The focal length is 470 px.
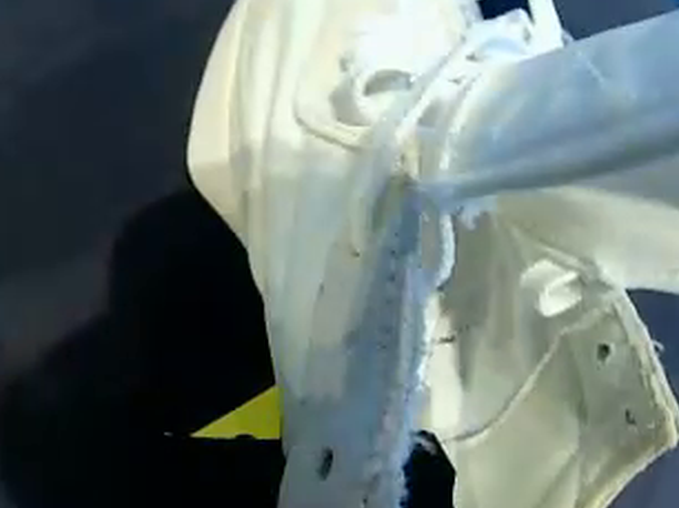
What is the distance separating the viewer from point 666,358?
0.803 ft

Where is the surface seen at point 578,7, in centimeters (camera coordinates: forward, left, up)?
(26.5, -17.2, 16.6)

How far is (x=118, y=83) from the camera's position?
19.1cm

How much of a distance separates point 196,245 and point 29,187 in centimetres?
8.4

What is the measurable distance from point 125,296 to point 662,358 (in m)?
0.307

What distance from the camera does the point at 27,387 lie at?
6.55 inches

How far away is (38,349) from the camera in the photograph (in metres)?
0.170

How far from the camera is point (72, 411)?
17.0cm

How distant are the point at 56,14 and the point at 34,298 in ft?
0.477

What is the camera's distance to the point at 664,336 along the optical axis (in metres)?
0.246

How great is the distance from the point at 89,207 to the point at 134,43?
3.30 inches

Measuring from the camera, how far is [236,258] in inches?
7.66

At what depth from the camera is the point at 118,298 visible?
181mm

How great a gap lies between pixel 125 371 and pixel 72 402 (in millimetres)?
30

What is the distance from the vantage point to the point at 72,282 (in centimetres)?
17.7

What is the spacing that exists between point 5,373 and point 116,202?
3.73 inches

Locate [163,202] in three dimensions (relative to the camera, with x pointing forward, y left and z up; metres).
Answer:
(0.190, 0.075, 0.021)

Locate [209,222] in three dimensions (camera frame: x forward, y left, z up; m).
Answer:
(0.194, 0.055, 0.013)
